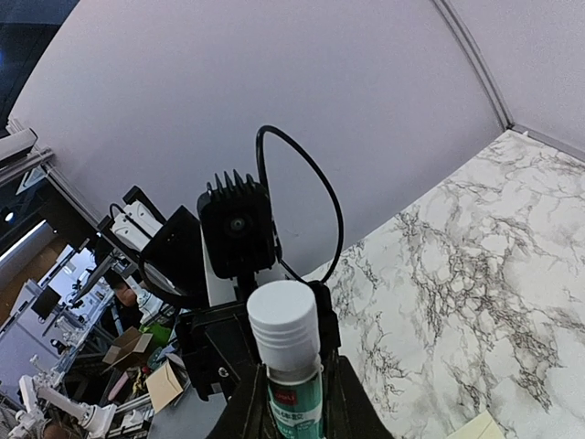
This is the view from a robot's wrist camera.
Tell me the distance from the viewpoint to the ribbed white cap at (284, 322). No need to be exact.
3 in
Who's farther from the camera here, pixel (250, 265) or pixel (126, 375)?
pixel (126, 375)
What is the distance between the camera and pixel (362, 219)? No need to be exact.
31 in
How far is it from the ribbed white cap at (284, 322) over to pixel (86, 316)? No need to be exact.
162 in
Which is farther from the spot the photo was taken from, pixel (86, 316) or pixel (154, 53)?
pixel (86, 316)
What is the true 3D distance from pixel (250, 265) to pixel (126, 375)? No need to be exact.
121 in
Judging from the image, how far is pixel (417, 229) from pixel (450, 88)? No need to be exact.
14 in
